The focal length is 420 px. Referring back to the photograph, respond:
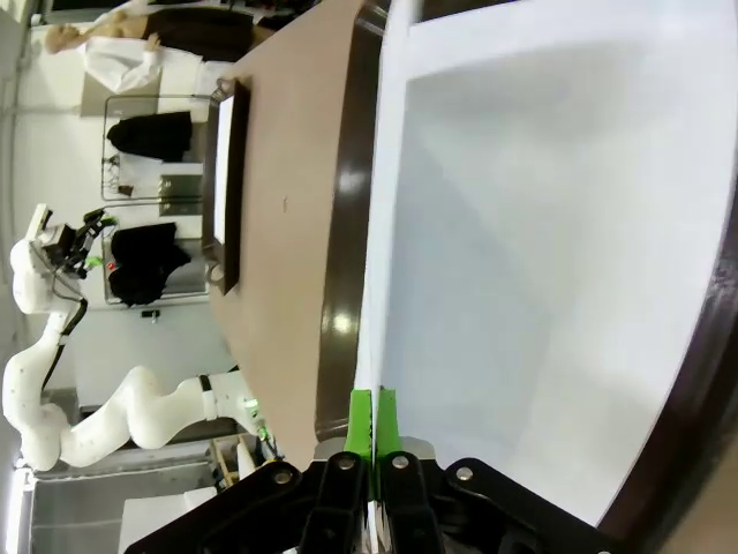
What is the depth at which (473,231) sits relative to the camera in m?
0.215

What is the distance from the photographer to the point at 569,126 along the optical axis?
0.157m

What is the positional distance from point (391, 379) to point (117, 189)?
4.774m

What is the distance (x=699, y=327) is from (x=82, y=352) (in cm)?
581.1

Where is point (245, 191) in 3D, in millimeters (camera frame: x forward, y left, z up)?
(650, 206, 163)

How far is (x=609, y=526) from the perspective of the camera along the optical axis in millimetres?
143

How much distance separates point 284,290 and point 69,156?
15.341 feet

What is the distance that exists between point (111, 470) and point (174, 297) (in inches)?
92.30

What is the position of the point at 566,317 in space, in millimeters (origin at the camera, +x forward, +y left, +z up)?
(168, -86, -12)

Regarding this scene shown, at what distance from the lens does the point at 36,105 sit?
316.2 centimetres

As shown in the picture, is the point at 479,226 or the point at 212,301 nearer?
the point at 479,226

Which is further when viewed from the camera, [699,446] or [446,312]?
[446,312]

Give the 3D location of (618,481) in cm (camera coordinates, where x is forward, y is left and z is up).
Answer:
(14.2, -10.6, -8.1)

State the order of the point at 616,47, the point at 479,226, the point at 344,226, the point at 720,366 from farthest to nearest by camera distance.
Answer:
the point at 344,226
the point at 479,226
the point at 616,47
the point at 720,366

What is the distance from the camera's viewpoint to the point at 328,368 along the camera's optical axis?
1.150ft

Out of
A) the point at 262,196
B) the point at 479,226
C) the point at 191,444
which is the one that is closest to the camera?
the point at 479,226

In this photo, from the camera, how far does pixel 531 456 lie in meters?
0.186

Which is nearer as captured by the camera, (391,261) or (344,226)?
(391,261)

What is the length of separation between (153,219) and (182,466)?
9.256ft

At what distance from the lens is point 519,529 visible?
75mm

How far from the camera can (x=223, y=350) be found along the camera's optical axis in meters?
5.315

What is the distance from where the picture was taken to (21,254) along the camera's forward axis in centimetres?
64.9

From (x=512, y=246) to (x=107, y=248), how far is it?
203.34 inches
